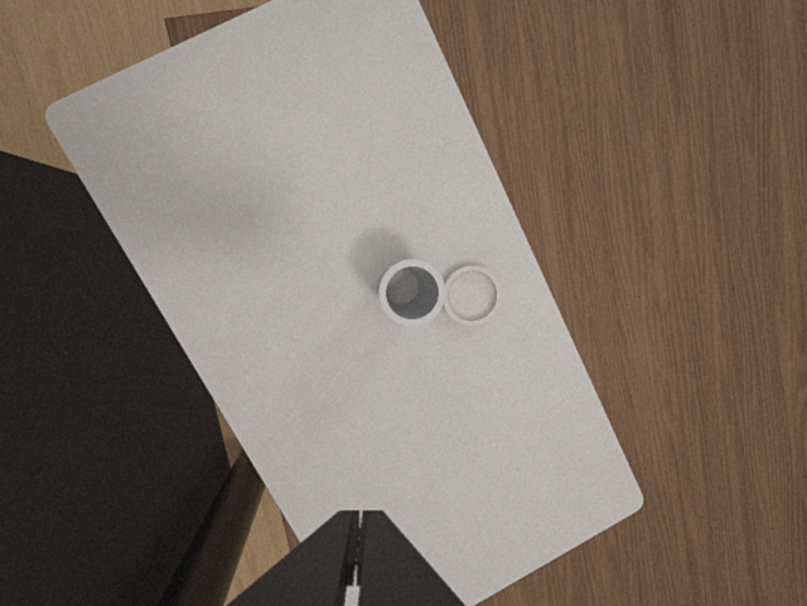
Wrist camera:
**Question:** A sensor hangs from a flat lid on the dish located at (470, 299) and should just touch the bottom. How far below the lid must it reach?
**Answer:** 7mm

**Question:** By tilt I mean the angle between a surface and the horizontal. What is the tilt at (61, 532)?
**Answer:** 90°

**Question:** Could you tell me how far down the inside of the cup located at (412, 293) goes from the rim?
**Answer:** 67mm

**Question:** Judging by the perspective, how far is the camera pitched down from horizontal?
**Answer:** 81°

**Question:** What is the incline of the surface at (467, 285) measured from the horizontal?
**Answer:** 0°

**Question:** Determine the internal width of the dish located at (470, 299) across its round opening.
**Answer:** 44mm

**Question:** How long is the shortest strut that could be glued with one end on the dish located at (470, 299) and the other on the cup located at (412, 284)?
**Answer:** 15mm

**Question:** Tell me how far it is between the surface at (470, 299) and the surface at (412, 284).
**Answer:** 53mm

